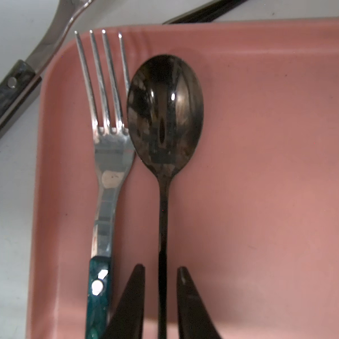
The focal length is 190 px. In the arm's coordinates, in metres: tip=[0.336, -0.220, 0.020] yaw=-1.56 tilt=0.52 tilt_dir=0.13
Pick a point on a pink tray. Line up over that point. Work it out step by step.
Pink tray: pixel (305, 176)
Going straight down, the gripper lands at: (163, 269)
Error right in the image ≈ 0.073 m
Error up in the image ≈ 0.045 m
Image right, in the arm's axes = (cos(yaw), sin(yaw)) = (cos(-1.56), sin(-1.56)) = (0.011, -1.000)
Image up, in the arm's axes = (-sin(yaw), cos(yaw)) = (1.000, 0.011)
Move = error right × image right + error up × image up = 0.073 × (0.011, -1.000) + 0.045 × (1.000, 0.011) = (0.046, -0.073) m
Target = tip + move = (0.336, -0.220) + (0.046, -0.073) = (0.382, -0.293) m
Length of the move = √(0.046² + (-0.073)²) = 0.086 m
Lined up to begin with (within 0.02 m)? 0.086 ≥ 0.02, so no
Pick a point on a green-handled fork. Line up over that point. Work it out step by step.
Green-handled fork: pixel (110, 152)
Going straight down, the gripper lands at: (163, 269)
Error right in the image ≈ -0.028 m
Error up in the image ≈ 0.058 m
Image right, in the arm's axes = (cos(yaw), sin(yaw)) = (cos(-1.56), sin(-1.56)) = (0.011, -1.000)
Image up, in the arm's axes = (-sin(yaw), cos(yaw)) = (1.000, 0.011)
Move = error right × image right + error up × image up = -0.028 × (0.011, -1.000) + 0.058 × (1.000, 0.011) = (0.058, 0.029) m
Target = tip + move = (0.336, -0.220) + (0.058, 0.029) = (0.394, -0.191) m
Length of the move = √(0.058² + 0.029²) = 0.065 m
Lined up to begin with (within 0.02 m)? 0.065 ≥ 0.02, so no
